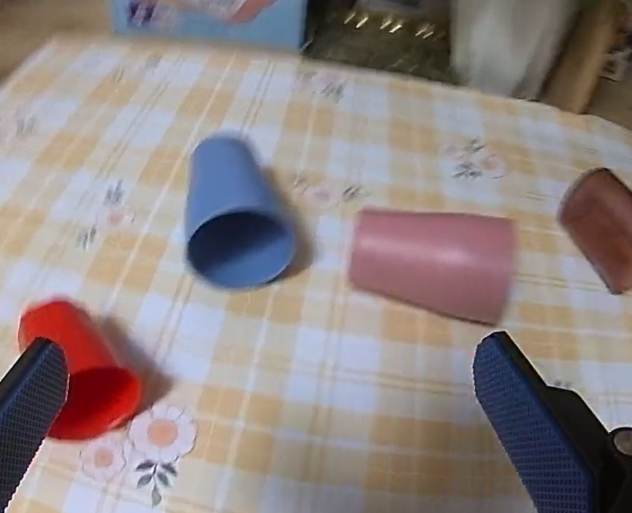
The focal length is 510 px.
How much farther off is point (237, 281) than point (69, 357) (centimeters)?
11.1
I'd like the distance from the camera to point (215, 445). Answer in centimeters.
27.1
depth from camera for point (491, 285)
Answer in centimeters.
30.0
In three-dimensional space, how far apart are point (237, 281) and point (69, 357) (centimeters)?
13.6
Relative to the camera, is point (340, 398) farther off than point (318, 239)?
No.
